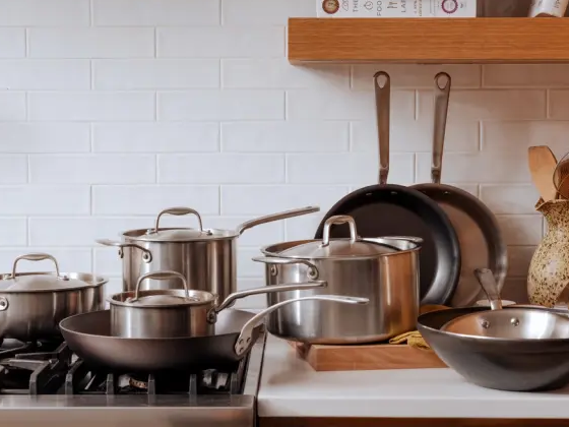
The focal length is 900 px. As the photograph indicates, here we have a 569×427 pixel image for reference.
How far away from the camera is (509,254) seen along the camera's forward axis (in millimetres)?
2236

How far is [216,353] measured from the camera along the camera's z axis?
1.55 meters

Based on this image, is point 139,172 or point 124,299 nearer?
point 124,299

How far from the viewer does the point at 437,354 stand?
5.30 ft

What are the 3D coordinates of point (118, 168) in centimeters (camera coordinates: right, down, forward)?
(-41, -11, 222)

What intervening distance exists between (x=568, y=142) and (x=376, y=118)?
1.56 feet

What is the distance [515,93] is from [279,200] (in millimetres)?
634

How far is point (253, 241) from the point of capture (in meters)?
2.23

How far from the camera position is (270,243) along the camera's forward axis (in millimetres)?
2238

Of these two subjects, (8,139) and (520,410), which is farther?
(8,139)

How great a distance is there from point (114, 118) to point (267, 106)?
380 mm

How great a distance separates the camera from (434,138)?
2.16 metres

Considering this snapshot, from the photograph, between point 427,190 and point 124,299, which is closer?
point 124,299

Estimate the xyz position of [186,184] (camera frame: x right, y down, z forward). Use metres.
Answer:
(-0.24, -0.07, 2.22)

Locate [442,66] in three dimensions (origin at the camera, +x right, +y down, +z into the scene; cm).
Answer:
(39, -36, 220)

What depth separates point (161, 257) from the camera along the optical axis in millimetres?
1886

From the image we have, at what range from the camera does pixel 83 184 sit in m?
2.22

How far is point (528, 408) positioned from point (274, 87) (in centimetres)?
103

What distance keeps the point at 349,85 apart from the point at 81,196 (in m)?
0.72

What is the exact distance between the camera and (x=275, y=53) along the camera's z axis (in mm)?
2194

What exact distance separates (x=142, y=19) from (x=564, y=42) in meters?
0.99
